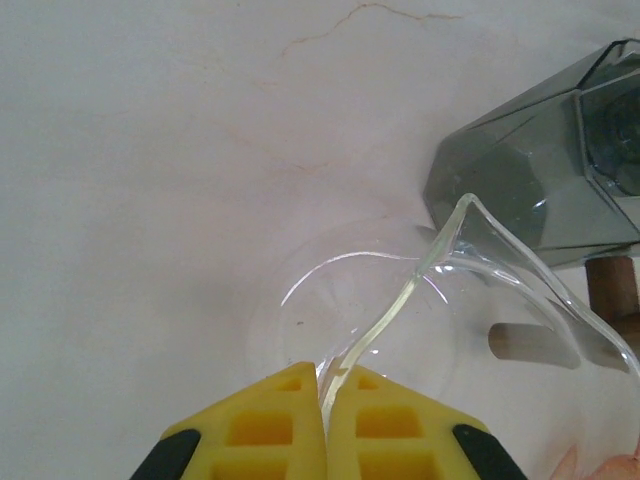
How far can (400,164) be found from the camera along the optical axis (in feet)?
0.73

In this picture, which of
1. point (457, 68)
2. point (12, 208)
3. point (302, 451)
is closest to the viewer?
point (302, 451)

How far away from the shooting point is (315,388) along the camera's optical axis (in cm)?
7.8

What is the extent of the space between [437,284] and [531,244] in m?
0.05

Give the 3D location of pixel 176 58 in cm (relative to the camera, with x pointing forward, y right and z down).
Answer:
(19.4, -7.2, -9.0)

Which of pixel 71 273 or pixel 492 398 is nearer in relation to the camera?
pixel 71 273

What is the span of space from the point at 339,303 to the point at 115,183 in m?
0.12

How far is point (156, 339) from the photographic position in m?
0.17

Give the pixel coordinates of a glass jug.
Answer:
(400,300)

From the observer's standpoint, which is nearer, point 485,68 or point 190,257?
point 190,257

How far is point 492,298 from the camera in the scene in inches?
7.81

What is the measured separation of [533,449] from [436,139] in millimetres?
179

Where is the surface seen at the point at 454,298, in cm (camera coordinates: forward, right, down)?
(19.9, 6.8, 3.0)

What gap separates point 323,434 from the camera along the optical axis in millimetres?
62

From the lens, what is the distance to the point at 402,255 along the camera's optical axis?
8.31 inches

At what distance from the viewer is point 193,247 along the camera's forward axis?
0.601 feet

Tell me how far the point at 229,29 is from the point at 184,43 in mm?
25

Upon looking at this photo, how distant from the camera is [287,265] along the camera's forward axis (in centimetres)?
19.5
